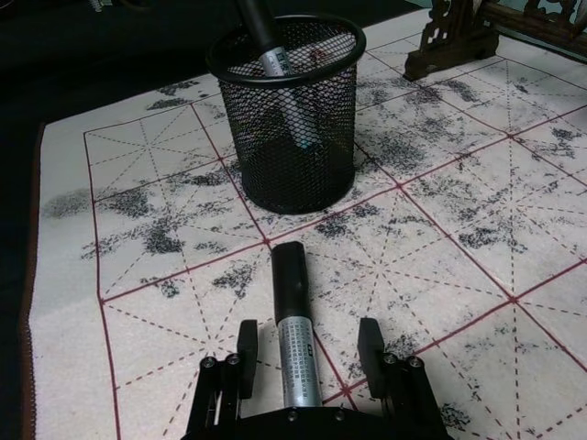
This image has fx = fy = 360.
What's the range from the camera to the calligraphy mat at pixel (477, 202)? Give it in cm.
23 cm
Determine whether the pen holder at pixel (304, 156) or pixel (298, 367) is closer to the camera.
Pixel (298, 367)
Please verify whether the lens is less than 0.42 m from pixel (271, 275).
Yes
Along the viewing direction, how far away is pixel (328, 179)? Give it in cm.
23 cm
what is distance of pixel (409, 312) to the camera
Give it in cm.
19 cm
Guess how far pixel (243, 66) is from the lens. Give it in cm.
23 cm
